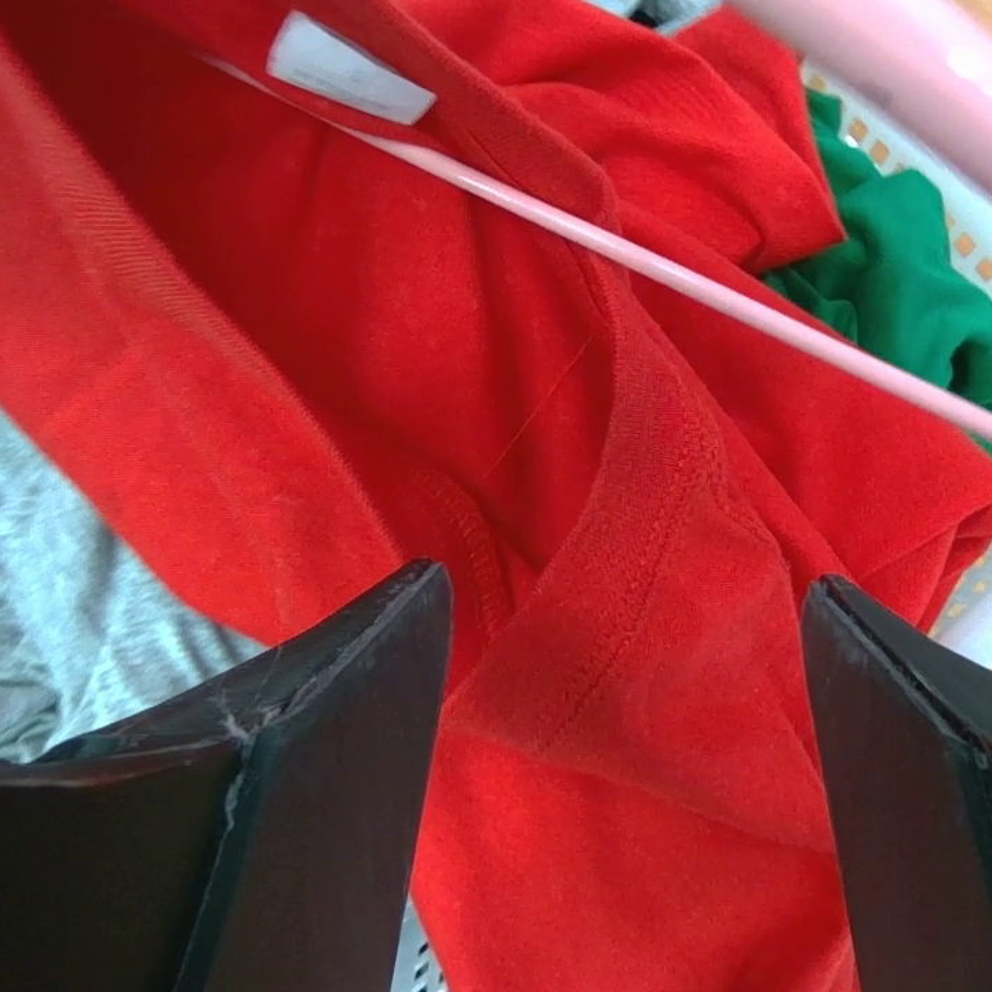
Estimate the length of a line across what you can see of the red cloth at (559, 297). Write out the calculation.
True span ≈ 21.3 cm
Edge pixels: (181, 595), (802, 106)
Apparent span = √((802 − 181)² + (595 − 106)²) = 790 px
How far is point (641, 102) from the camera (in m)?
0.25
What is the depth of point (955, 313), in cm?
24.9
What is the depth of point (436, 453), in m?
0.20
